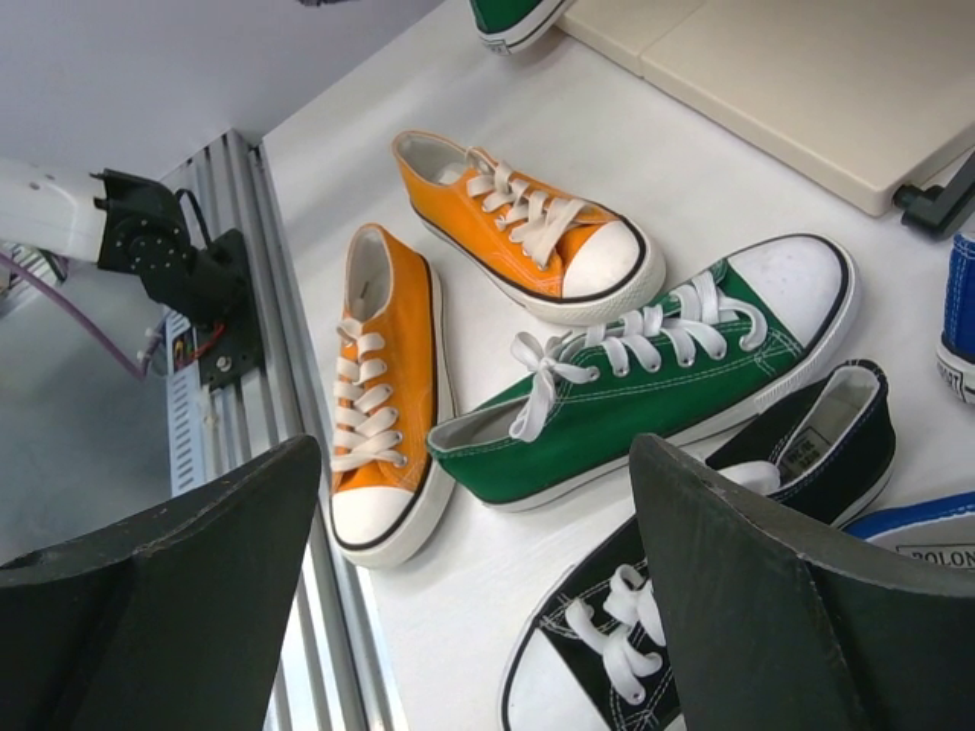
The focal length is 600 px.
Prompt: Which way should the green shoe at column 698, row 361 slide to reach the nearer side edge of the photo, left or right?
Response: right

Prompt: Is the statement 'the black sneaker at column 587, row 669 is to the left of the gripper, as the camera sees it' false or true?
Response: false

